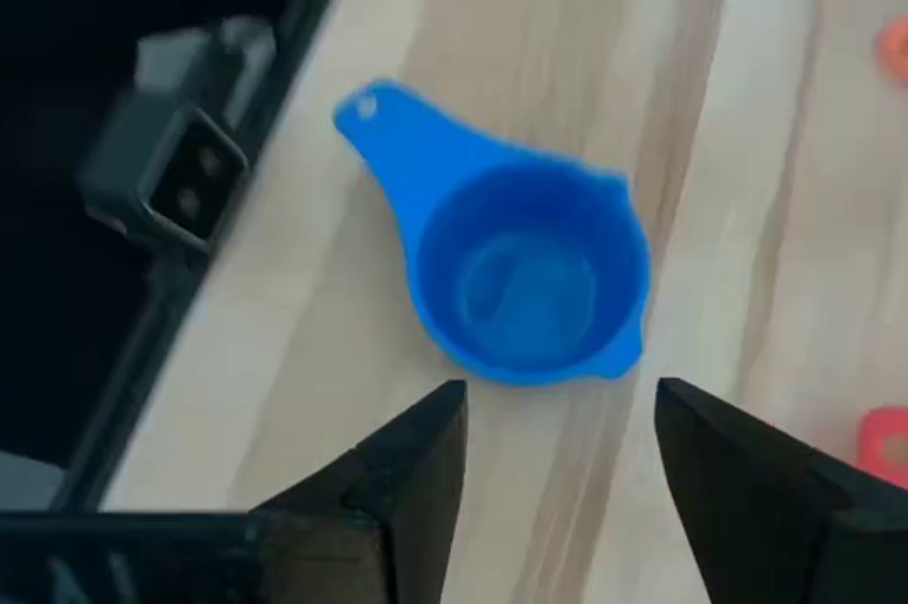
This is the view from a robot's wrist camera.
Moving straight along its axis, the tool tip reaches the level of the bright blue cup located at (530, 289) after 0.120 meters.
